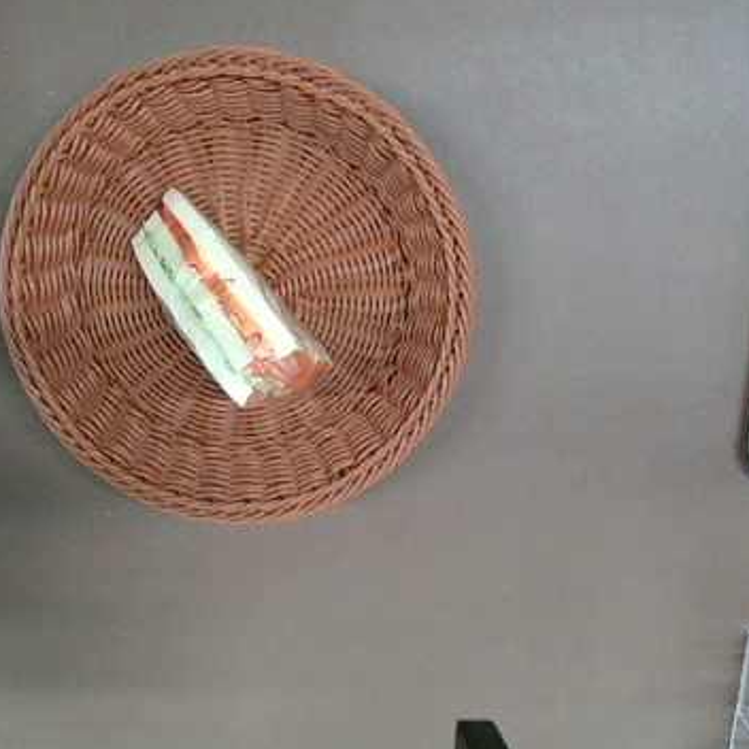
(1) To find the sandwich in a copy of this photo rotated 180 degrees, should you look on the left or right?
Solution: right
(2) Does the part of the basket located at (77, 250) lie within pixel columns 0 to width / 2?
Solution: yes
